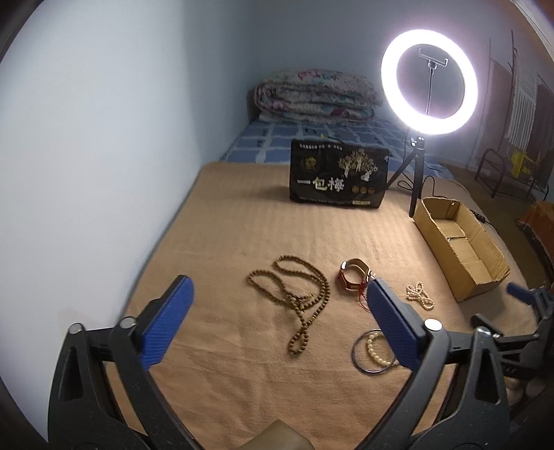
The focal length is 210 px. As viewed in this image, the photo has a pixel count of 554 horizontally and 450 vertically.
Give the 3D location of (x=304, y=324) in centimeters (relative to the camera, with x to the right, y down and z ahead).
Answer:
(3.8, 15.2, 27.8)

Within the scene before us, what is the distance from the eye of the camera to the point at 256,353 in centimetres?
25.2

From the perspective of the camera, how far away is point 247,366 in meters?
0.237

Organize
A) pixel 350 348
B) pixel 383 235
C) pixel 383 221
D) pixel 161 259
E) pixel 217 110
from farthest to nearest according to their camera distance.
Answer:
pixel 217 110
pixel 383 221
pixel 383 235
pixel 161 259
pixel 350 348

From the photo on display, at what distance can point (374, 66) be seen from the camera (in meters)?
1.114

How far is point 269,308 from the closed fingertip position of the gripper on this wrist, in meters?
0.206

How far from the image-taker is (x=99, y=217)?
9.76 inches

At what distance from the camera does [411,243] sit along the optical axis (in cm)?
40.3

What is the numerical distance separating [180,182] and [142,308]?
33.2 centimetres

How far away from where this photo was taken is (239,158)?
76.7 centimetres

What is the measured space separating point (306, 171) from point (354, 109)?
872 mm

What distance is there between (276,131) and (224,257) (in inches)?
32.51

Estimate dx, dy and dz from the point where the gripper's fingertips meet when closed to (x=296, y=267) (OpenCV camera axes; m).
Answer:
(0.034, 0.051, 0.238)

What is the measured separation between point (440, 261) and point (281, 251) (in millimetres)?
337

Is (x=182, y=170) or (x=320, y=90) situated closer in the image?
(x=182, y=170)

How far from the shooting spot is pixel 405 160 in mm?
485

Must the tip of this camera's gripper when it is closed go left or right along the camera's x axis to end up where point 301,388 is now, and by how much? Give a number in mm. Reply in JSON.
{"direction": "right", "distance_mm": 31}

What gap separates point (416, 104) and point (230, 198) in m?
0.513

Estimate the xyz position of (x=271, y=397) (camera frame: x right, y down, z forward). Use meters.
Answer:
(-0.008, 0.230, 0.202)

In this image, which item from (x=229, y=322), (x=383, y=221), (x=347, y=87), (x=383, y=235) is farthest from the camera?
(x=347, y=87)

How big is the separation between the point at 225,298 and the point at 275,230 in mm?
180

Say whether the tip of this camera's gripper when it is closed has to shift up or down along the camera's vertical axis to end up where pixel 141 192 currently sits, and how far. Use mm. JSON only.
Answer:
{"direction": "up", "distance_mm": 86}

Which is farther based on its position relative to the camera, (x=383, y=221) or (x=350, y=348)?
(x=383, y=221)

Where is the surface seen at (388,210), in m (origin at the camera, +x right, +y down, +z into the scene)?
(0.283, -0.020, 0.495)

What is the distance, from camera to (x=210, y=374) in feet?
0.730

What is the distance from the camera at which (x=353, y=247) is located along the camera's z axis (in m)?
0.402

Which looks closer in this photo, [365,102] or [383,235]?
[383,235]
